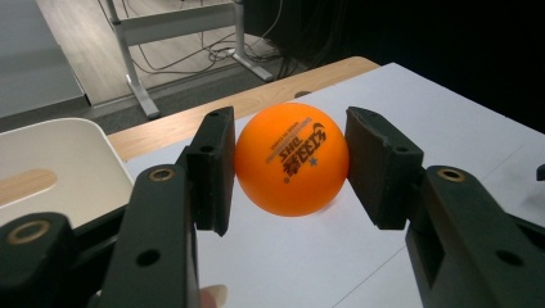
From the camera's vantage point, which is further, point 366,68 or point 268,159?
point 366,68

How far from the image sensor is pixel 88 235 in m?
0.070

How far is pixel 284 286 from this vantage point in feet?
0.892

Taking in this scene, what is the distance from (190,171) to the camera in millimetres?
83

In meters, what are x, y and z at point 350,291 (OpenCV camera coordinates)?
(0.077, 0.136, 0.270)

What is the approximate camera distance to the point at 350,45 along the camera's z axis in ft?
5.277

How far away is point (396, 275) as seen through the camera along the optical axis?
0.285 meters

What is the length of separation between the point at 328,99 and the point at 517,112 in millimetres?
844

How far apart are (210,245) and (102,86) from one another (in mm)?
1882

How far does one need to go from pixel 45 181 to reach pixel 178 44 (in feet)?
7.413

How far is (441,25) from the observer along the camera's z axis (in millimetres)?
1125

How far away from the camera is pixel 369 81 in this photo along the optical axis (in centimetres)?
58.4

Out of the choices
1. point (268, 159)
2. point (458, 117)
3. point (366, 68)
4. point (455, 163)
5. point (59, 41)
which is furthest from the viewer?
point (59, 41)

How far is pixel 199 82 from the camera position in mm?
1891

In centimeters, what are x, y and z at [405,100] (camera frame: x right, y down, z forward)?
(26.1, -10.3, 53.7)

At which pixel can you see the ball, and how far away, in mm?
(292, 158), 100 mm

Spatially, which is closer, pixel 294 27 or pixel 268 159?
pixel 268 159

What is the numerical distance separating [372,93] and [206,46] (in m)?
2.064
